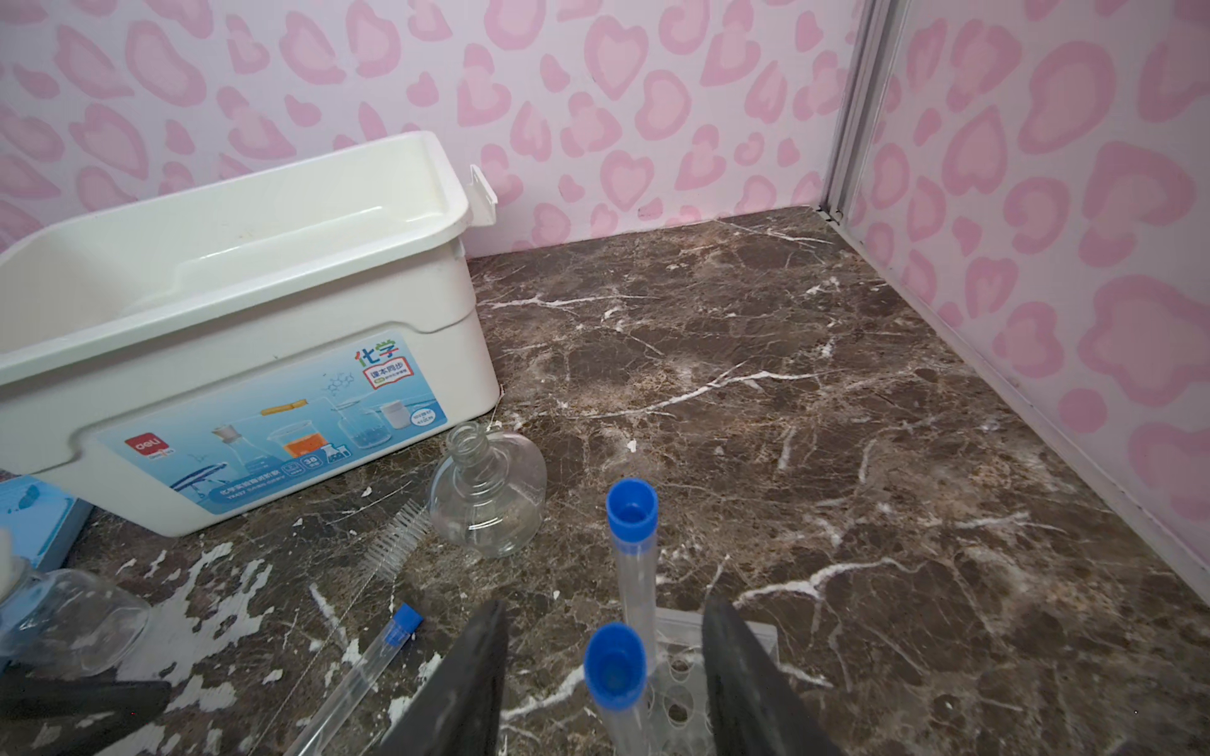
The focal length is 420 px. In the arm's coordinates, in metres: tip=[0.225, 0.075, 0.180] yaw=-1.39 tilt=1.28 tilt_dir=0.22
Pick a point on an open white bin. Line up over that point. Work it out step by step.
Open white bin: pixel (262, 314)
Spot straight below the gripper: (646, 751)
Error right in the image ≈ -0.198 m
Error up in the image ≈ 0.170 m
Image right, in the arm's axes = (cos(yaw), sin(yaw)) = (cos(-1.39), sin(-1.39)) = (0.180, -0.984)
Image up, in the arm's axes = (-sin(yaw), cos(yaw)) = (0.984, 0.180)
Move = error right × image right + error up × image up = -0.198 × (0.180, -0.984) + 0.170 × (0.984, 0.180) = (0.132, 0.225) m
Goal = tip + move = (0.225, 0.075) + (0.132, 0.225) = (0.357, 0.300) m
Distance to move = √(0.132² + 0.225²) = 0.261 m
Lined up to begin with (within 0.02 m)? 0.261 ≥ 0.02, so no
